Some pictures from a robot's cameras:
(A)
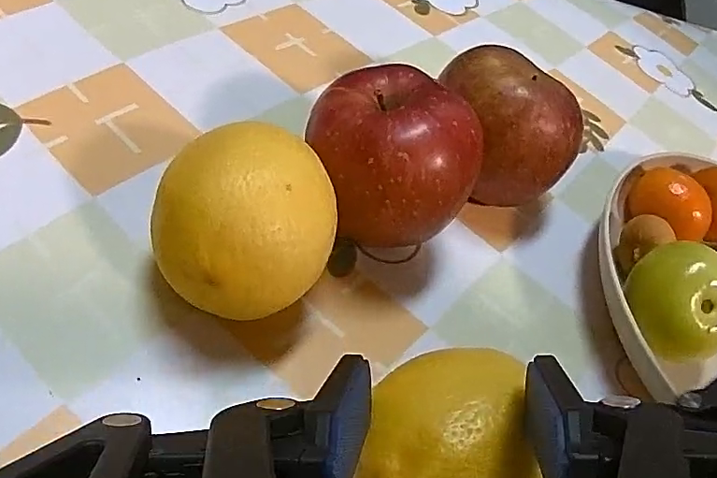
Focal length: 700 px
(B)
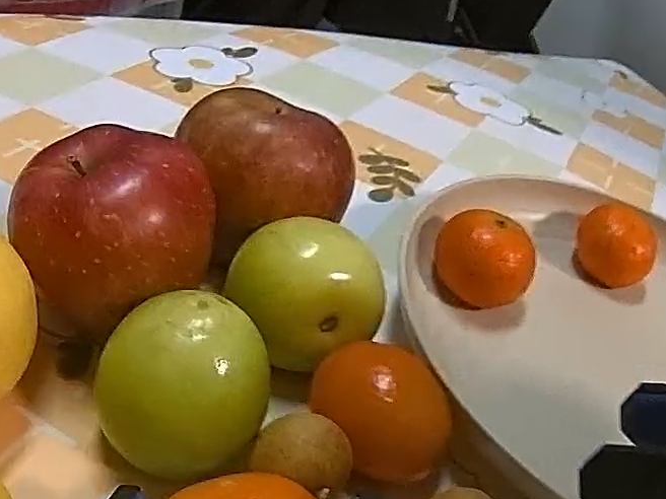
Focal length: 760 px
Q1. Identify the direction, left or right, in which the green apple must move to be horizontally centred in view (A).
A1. Left

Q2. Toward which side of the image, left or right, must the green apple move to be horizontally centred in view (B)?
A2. Right

